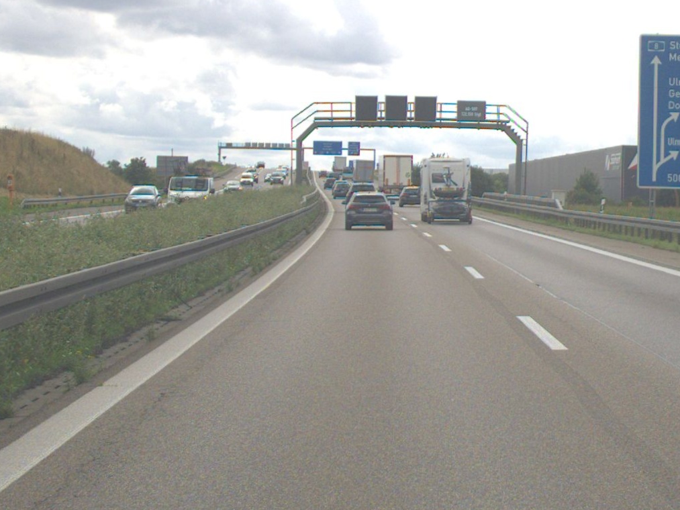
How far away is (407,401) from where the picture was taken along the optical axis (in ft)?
55.2

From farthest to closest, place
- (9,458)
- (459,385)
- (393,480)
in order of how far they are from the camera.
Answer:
(459,385), (9,458), (393,480)

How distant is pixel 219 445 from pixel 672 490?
322cm

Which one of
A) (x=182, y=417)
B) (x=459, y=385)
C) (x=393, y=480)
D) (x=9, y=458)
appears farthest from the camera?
(x=459, y=385)

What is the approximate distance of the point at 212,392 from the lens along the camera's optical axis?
17706 millimetres

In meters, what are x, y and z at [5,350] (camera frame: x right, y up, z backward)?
(-2.39, -0.68, -16.56)

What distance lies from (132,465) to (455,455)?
189 cm

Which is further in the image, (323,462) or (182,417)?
(182,417)

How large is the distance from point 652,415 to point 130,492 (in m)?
5.10

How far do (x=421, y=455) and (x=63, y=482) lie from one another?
2303 mm

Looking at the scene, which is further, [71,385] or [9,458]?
[71,385]

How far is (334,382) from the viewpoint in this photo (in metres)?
18.6

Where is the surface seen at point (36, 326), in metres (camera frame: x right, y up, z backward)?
(-2.42, -0.57, -18.46)

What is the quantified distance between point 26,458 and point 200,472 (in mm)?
1277

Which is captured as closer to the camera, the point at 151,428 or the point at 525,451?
the point at 525,451

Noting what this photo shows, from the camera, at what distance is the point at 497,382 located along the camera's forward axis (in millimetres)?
18608

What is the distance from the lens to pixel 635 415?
15.8 metres

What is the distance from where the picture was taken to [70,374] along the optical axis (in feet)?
62.8

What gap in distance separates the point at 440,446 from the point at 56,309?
6.27m

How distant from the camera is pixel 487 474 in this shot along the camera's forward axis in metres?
12.6

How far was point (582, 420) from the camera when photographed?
15427 millimetres

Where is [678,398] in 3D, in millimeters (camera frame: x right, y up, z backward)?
(2522, -1071, -17104)

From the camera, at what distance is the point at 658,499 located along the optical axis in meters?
11.5
